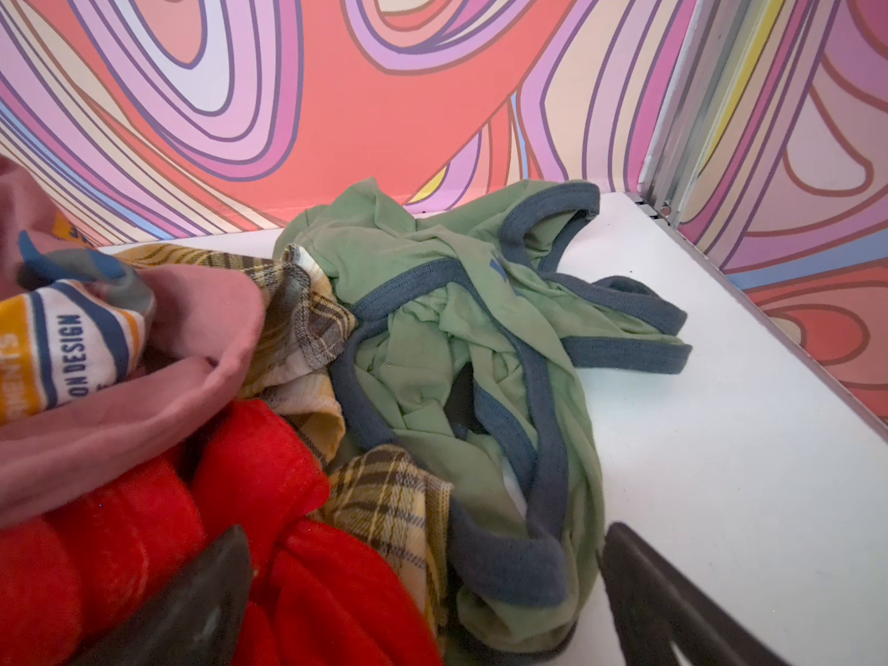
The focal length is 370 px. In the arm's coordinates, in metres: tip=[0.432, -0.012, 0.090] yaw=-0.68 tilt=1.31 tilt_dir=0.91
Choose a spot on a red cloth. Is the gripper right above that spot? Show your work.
Red cloth: at (339, 609)
Where the gripper would land: (425, 596)
Offset right in the picture: about -0.024 m
Offset up in the picture: about -0.007 m
Picture right, in the arm's axes = (cos(yaw), sin(yaw)) = (cos(-0.68), sin(-0.68)) = (0.778, -0.629)
Picture up, in the arm's axes = (-sin(yaw), cos(yaw)) = (0.629, 0.778)
Move = offset right * picture right + offset up * picture up = -0.024 * (0.778, -0.629) + (-0.007) * (0.629, 0.778) = (-0.023, 0.010) m
Target = tip + move = (0.432, -0.012) + (-0.023, 0.010) = (0.409, -0.002) m
Distance to move = sqrt((-0.023)^2 + 0.010^2) = 0.025 m
Lined up (within 0.02 m)? 0.025 >= 0.02, so no
